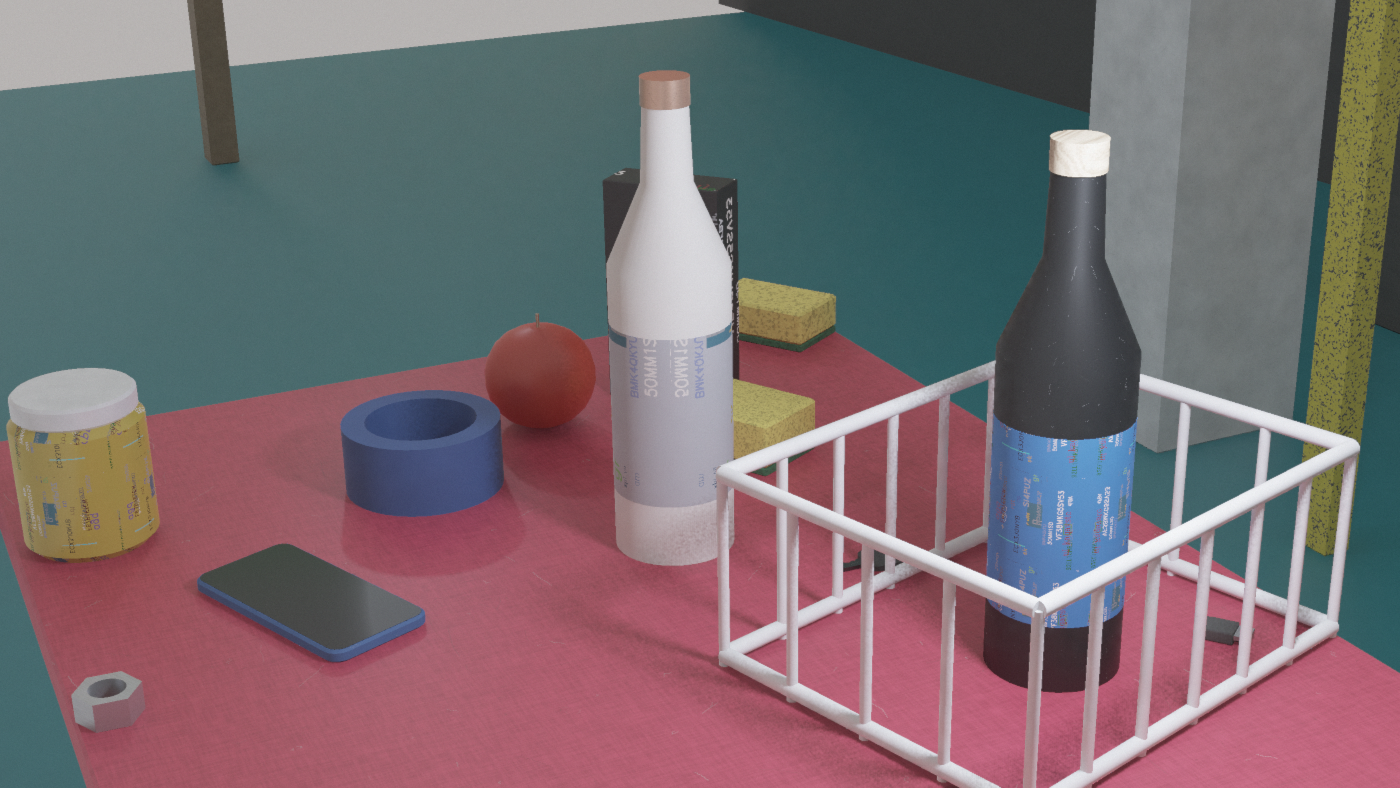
> How far off is the bottle at x=669, y=346 from whoever took this picture?
[a] 1.16m
[b] 0.55m
[a]
> What's the distance between point x=485, y=450 and the plug at x=1223, y=630?
[a] 0.49m
[b] 0.23m
[a]
> Is the distance from the camera to the plug at x=1223, y=630 smaller than the distance from the camera to the sponge at x=784, y=315?
[a] No
[b] Yes
[b]
> Nearer to camera: point x=1383, y=343, or point x=465, y=379?
[a] point x=1383, y=343
[b] point x=465, y=379
[b]
> What distance separates point x=53, y=488 from the camera?
[a] 0.20m
[b] 1.20m
[c] 0.37m
[d] 0.66m
[b]
